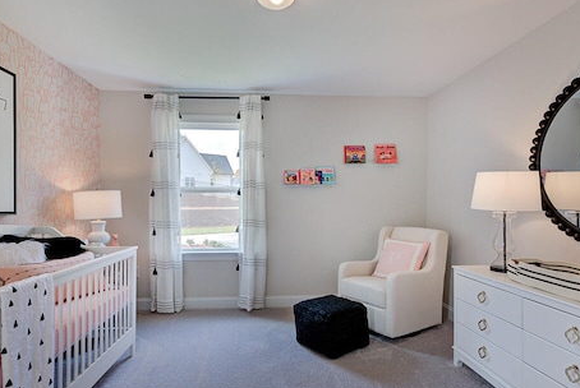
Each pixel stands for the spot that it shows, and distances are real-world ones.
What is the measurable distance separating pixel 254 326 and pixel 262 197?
4.04 ft

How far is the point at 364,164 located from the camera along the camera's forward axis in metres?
3.46

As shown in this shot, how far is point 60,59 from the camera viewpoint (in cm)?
249

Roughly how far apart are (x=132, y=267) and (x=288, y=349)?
1.34 m

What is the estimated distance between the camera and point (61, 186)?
259 centimetres

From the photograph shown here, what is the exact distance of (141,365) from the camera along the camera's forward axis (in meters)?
2.14

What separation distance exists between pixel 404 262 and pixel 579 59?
1834 millimetres

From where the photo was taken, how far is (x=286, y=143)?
11.1 feet

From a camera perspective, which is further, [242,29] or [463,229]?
[463,229]

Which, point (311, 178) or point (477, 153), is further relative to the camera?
point (311, 178)

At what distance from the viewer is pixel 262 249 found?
10.6 feet

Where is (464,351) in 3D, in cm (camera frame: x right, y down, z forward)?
(115, 104, 212)

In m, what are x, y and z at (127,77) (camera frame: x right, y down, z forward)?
(-1.49, -1.07, 2.83)

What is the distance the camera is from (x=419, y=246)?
9.46 ft

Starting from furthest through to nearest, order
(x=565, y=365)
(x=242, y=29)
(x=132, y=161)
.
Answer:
(x=132, y=161), (x=242, y=29), (x=565, y=365)

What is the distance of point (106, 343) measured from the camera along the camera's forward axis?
6.54 ft

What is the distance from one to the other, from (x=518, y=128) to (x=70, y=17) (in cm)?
303

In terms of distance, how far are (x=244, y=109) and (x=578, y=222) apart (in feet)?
8.93

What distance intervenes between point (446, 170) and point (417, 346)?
166 cm

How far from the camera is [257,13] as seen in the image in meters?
1.89

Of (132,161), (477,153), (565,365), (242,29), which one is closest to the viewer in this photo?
(565,365)

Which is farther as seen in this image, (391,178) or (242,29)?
(391,178)

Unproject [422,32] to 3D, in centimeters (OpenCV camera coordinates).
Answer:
(88, -108, 214)
